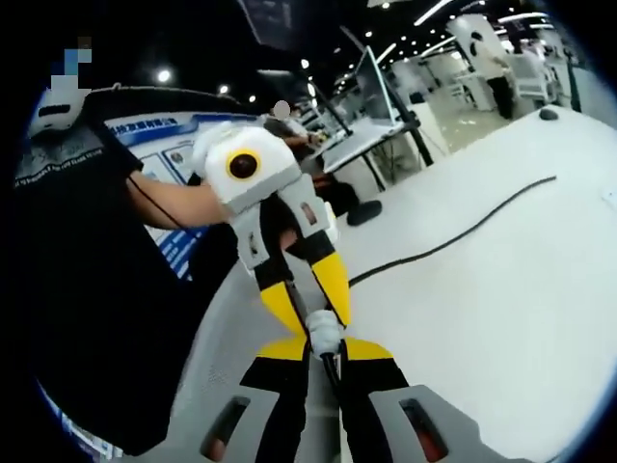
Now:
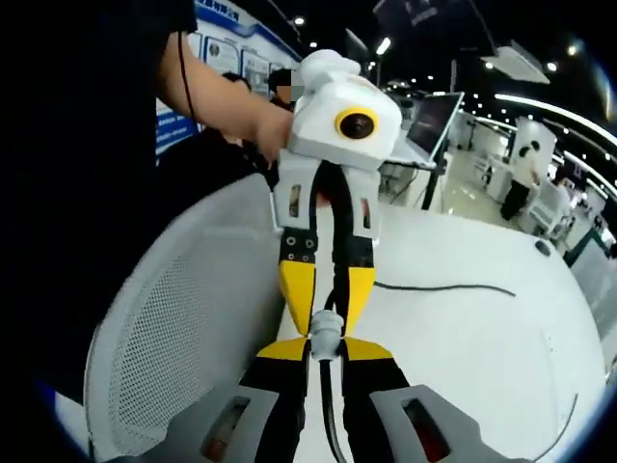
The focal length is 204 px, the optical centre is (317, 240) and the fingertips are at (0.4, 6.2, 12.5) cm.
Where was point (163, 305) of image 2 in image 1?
[223, 377]
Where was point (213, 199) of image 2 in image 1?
[229, 280]
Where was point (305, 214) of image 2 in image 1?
[262, 249]
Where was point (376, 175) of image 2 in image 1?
[304, 178]
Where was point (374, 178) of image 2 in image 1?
[303, 183]
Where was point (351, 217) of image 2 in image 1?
[298, 225]
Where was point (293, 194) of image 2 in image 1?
[251, 240]
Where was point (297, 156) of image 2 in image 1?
[242, 213]
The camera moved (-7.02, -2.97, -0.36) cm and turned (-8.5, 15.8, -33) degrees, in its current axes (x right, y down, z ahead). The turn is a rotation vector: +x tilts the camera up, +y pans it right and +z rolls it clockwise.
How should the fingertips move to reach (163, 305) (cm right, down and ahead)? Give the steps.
Same point in image 1: (223, 377)
Lens distortion: too large to triangulate
Depth ≈ 16.6 cm
Right of the camera ≈ -16.8 cm
Down from the camera ≈ 7.1 cm
From the fingertips = (right, down, depth) - fingertips = (-16.8, 7.1, 16.6) - (0.4, 6.2, 12.5) = (-17.2, 0.9, 4.1) cm
Between the fingers? no
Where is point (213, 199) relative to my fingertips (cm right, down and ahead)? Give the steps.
Same point in image 1: (229, 280)
Lens distortion: large, but it mostly cancels out here
Without the rotation = (229, 280) rotated by (8.5, -15.8, 33) degrees = (153, 173)
Disparity in x = 153 - 213 = -60 px
Pixels from centre = 153 - 317 = -164 px
Depth = (focal length * move right - pixels from centre * move ahead) / disparity = (204 * (-7.02) - (-164) * (-0.36)) / (-60) = (-1432.08 - 59.04) / (-60) = -1491.12 / (-60) = 24.9 cm
Right of the camera ≈ -14.3 cm
Down from the camera ≈ -5.6 cm
From the fingertips = (right, down, depth) - fingertips = (-14.3, -5.6, 24.9) - (0.4, 6.2, 12.5) = (-14.7, -11.8, 12.4) cm
Between the fingers? no
